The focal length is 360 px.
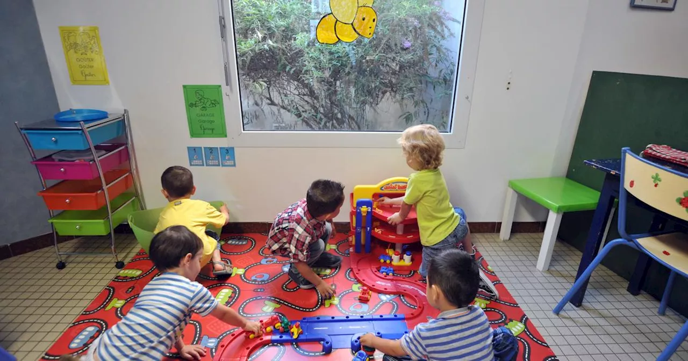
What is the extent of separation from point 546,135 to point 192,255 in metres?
2.28

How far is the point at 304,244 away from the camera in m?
1.76

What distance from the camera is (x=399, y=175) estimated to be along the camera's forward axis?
2414mm

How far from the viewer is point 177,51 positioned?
6.88ft

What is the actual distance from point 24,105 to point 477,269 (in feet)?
8.45

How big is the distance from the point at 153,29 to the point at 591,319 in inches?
111

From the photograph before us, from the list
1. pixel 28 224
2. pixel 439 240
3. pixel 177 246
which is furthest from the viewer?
pixel 28 224

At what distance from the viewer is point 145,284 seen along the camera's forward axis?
6.44 feet

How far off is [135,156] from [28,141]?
1.76 feet

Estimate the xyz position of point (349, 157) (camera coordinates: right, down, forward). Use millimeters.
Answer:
(34, -151, 2363)

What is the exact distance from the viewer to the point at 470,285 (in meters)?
1.12

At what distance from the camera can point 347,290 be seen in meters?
1.90

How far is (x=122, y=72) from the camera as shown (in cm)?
213

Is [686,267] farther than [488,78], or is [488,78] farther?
[488,78]

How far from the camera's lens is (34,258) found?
220cm

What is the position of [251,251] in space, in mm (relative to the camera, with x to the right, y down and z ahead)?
(-590, 452, 2281)

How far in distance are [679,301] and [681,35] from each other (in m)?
1.52

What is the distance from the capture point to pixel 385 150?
2.35 metres

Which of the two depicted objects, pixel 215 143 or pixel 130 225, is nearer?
pixel 130 225

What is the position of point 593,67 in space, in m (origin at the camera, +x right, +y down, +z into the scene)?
(1.57, -0.71, 2.25)

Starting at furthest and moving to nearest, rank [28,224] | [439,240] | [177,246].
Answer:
[28,224], [439,240], [177,246]

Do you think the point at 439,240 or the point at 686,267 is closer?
the point at 686,267

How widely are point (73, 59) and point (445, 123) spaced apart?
7.60ft
